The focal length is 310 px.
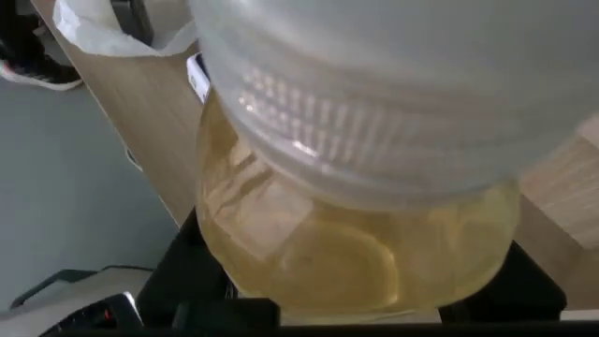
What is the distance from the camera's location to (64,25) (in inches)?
20.17

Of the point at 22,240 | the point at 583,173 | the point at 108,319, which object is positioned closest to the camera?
the point at 583,173

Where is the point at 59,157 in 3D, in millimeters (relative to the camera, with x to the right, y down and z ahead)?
(-967, -43, 1210)

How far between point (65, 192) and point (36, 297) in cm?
44.1

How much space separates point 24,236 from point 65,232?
0.416 ft

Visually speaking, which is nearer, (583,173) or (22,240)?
(583,173)

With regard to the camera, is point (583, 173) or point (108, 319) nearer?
point (583, 173)

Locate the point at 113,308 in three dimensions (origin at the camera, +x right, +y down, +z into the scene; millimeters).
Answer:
(-513, 385, 829)

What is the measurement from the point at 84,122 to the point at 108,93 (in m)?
0.989

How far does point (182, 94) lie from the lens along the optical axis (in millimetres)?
547

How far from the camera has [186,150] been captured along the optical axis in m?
0.491

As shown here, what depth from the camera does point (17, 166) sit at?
1167 millimetres

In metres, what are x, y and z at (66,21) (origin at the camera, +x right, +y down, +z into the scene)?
(-0.386, -0.244, 0.497)

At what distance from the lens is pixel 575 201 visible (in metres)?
0.451

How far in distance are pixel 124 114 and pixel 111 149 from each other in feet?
2.944

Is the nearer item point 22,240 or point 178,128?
point 178,128

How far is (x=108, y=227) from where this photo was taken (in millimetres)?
1098

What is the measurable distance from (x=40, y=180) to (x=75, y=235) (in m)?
0.287

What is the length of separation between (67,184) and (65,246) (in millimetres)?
249

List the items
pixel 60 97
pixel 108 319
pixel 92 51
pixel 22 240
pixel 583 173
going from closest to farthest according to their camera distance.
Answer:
1. pixel 583 173
2. pixel 92 51
3. pixel 108 319
4. pixel 22 240
5. pixel 60 97

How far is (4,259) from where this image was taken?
39.38 inches

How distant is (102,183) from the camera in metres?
1.180

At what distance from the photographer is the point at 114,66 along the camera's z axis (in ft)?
1.821
